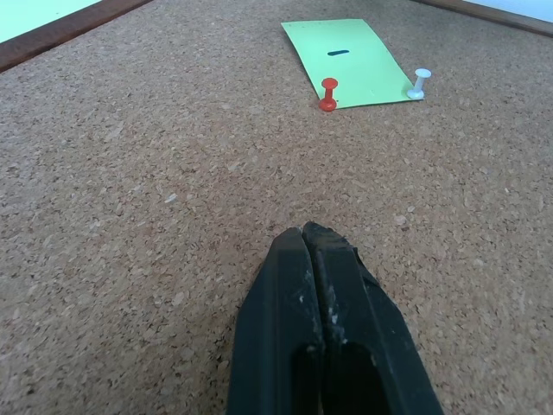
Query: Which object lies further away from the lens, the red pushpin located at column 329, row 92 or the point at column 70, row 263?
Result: The farther one is the red pushpin located at column 329, row 92.
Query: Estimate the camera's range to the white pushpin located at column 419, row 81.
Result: Roughly 6.0 in.
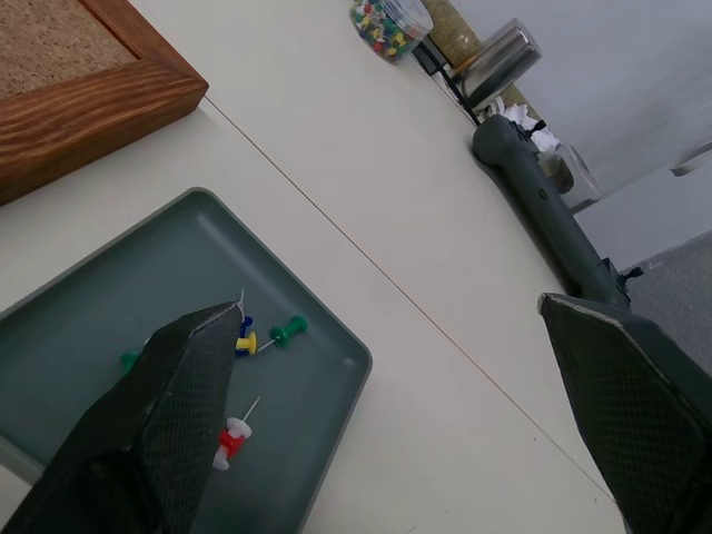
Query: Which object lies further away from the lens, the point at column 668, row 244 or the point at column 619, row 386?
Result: The farther one is the point at column 668, row 244.
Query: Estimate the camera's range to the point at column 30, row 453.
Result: Roughly 3.9 in.
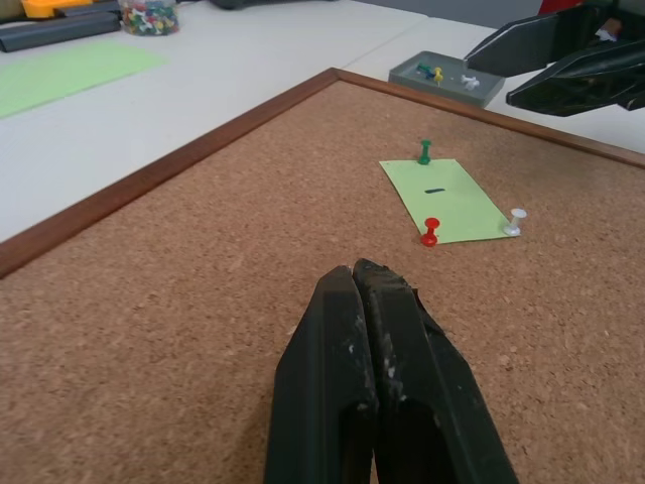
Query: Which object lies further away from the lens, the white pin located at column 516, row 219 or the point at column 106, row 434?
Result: The farther one is the white pin located at column 516, row 219.
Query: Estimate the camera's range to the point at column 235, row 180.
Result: Roughly 8.3 in.
